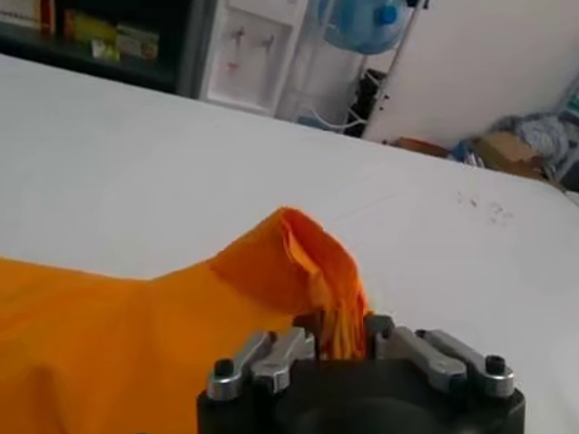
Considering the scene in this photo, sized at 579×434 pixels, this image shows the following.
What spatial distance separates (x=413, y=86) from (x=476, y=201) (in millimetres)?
1635

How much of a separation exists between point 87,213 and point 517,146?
2380mm

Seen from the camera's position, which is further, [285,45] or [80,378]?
[285,45]

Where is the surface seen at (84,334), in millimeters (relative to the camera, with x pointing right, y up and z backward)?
(-125, -72, -260)

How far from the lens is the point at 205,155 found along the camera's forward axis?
48.7 centimetres

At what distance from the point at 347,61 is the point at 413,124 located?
55.4cm

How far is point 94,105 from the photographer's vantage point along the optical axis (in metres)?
0.502

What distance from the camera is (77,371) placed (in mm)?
239

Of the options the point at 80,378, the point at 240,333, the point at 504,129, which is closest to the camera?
the point at 80,378

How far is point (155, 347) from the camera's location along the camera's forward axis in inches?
10.98

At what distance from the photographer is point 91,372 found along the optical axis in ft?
0.796

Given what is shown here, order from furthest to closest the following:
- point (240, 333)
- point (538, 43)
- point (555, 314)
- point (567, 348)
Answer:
point (538, 43) > point (555, 314) > point (567, 348) > point (240, 333)

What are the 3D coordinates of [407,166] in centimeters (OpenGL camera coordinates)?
(19.4, 8.3, -66.0)

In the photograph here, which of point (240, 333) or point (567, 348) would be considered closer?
point (240, 333)

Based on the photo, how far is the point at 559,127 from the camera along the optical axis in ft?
7.375

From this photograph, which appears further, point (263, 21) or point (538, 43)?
point (538, 43)

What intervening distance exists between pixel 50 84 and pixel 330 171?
353mm

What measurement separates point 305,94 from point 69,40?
0.973 m

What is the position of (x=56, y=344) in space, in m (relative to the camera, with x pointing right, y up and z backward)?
(-0.134, -0.074, -0.247)

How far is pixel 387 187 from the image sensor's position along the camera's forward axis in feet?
1.879

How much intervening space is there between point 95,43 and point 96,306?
1506 millimetres

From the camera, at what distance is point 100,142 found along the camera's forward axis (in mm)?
442

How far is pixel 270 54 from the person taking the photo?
1.508 meters
